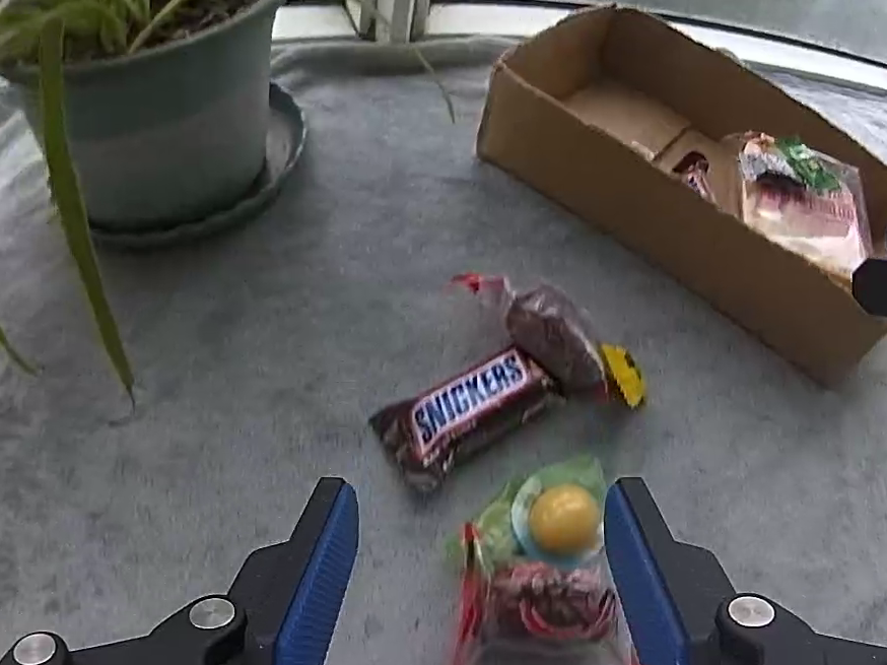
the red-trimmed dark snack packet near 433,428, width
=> 3.1 cm wide.
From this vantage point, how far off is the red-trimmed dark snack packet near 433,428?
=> 23.9 cm.
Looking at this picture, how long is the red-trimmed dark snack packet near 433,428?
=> About 7.1 cm.
